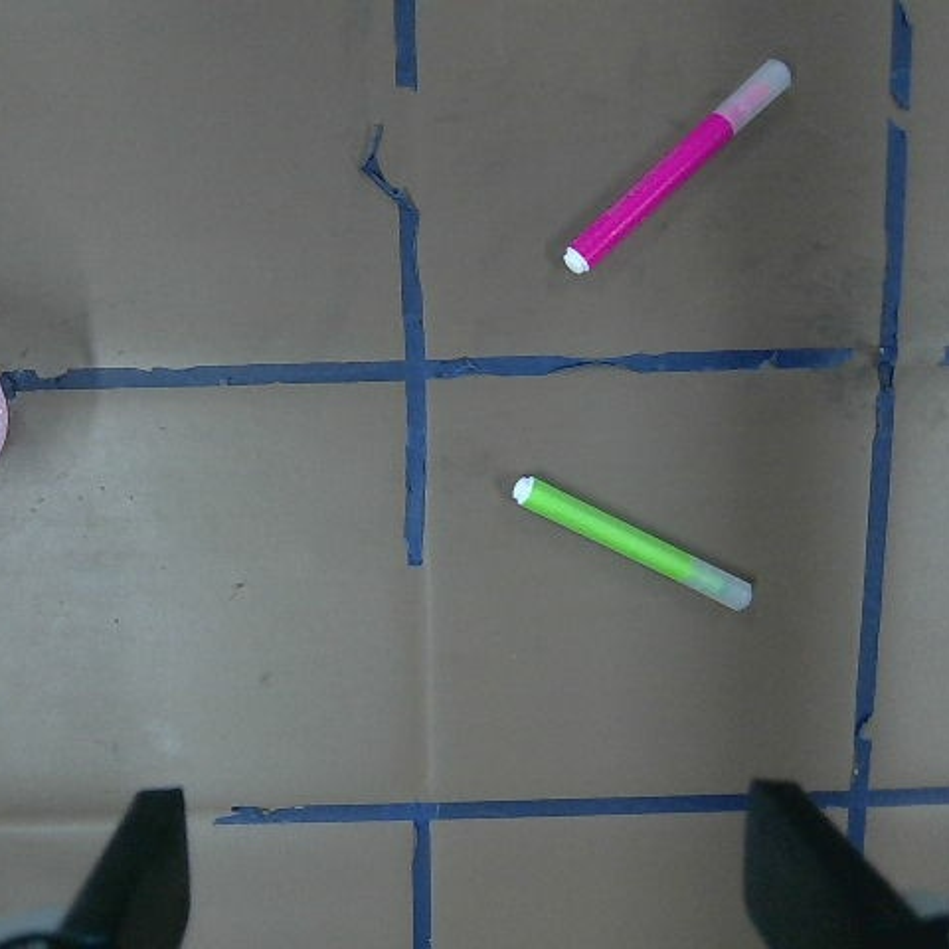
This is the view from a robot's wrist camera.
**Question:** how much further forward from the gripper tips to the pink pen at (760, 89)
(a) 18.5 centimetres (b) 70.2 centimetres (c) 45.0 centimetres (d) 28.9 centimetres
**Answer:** (d)

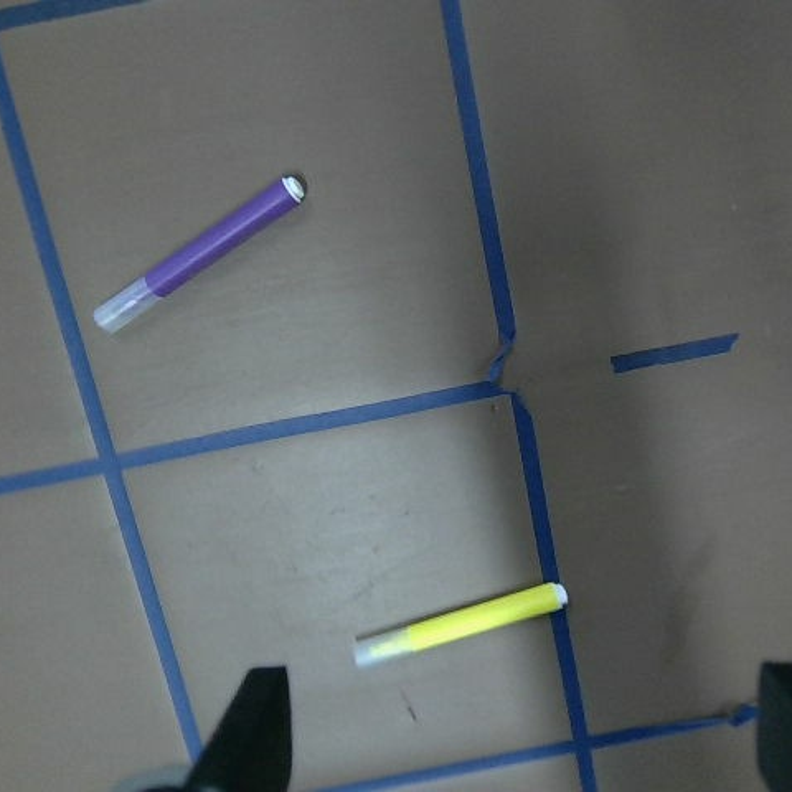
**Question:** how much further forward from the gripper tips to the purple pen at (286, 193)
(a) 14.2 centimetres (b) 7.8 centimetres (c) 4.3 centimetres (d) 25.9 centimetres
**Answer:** (d)

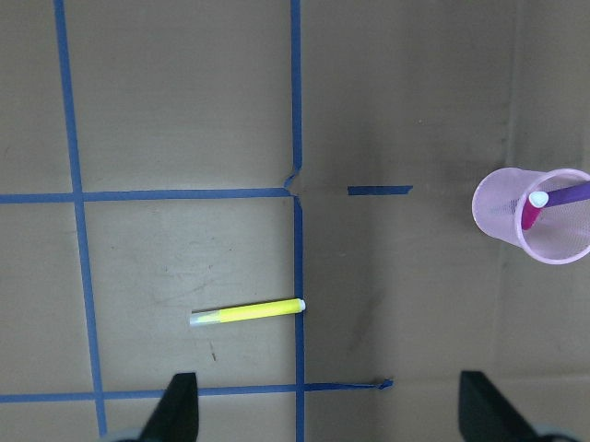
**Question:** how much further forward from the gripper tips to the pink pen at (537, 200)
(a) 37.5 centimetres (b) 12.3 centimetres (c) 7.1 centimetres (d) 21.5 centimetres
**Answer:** (d)

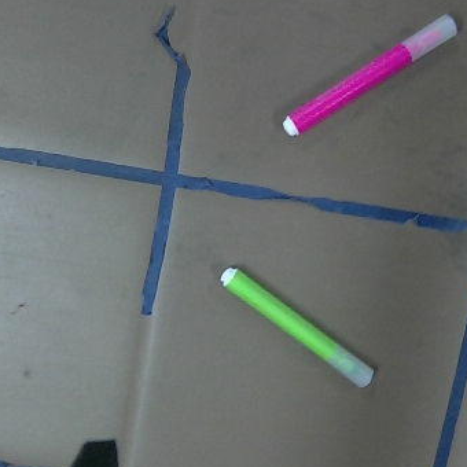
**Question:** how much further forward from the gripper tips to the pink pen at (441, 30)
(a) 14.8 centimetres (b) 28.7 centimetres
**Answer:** (b)

